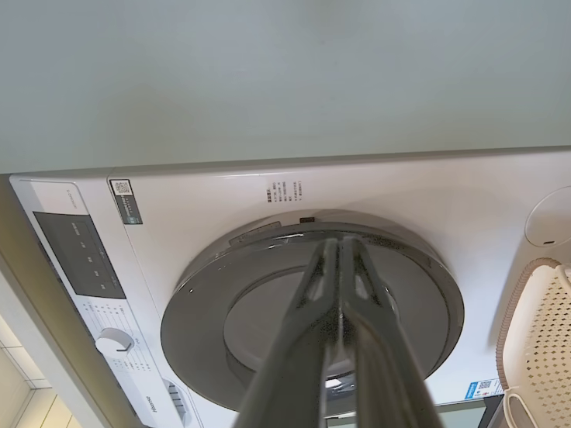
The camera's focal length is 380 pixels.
1. How far away from the viewer does the door at (198, 319) sit?
roughly 57.4 cm
2. Which has the larger distance to the camera, pixel (320, 54) or pixel (22, 305)?
pixel (22, 305)
3. Identify whichever of pixel (474, 422) and pixel (236, 314) lies farther from the camera.
pixel (474, 422)
4. How far does the camera sit from pixel (237, 315)?
roughly 61.0 cm
5. Where along the depth axis is pixel (212, 113), counting from the camera?
roughly 43.4 cm
